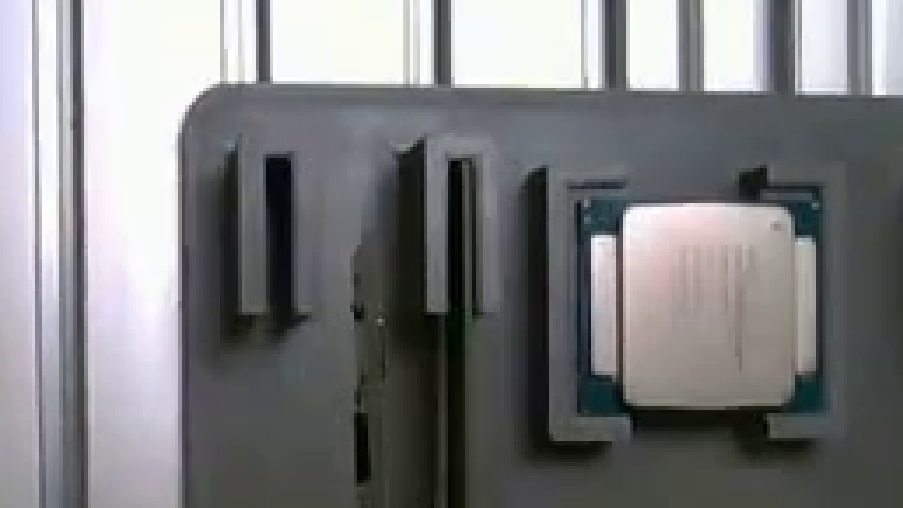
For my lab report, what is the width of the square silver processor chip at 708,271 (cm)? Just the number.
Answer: 3.7
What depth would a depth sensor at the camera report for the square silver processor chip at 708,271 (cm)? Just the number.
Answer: 28.1
